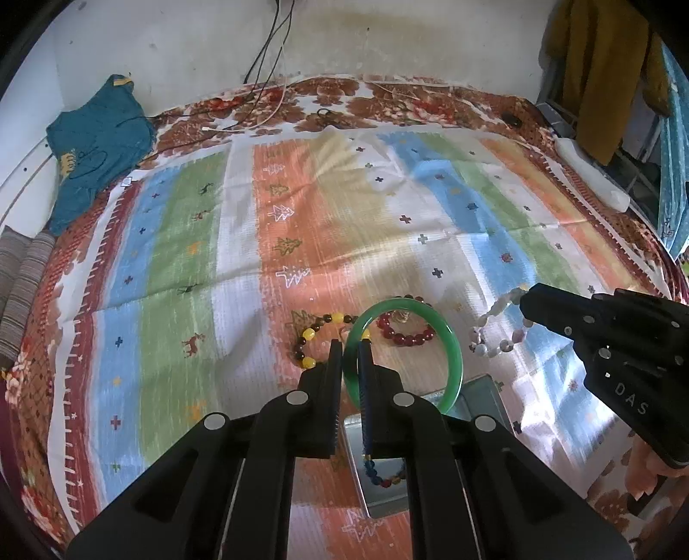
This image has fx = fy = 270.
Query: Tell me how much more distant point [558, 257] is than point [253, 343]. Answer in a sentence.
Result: That's about 122 millimeters.
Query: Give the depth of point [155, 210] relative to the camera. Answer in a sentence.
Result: I'd say 401 millimeters.
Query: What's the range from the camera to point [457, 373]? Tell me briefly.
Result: About 120 millimeters.
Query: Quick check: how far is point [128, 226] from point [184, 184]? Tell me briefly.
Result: Somewhere around 149 millimeters.
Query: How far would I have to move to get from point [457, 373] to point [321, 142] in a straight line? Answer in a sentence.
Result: That's roughly 575 millimeters.
